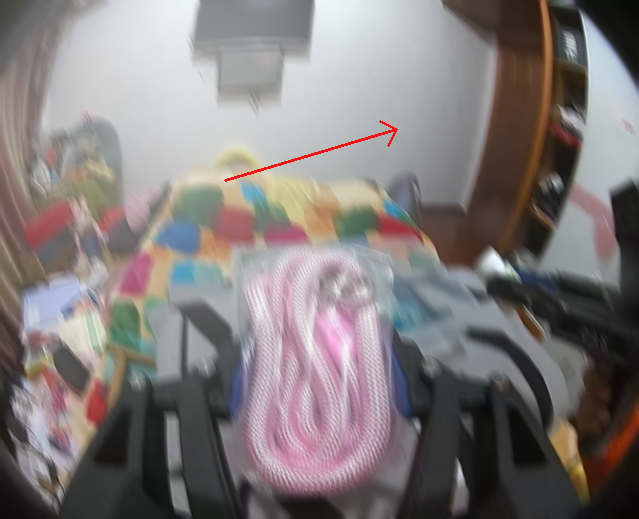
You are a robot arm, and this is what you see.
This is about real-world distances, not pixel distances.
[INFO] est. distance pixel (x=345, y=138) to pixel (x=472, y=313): 1.6 metres
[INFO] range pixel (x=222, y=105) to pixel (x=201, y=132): 0.2 metres
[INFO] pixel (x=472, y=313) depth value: 0.3 metres
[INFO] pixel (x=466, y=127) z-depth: 1.7 metres
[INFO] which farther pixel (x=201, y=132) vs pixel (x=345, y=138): pixel (x=345, y=138)
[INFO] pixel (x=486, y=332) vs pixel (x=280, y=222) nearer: pixel (x=486, y=332)
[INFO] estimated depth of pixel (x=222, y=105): 1.3 metres
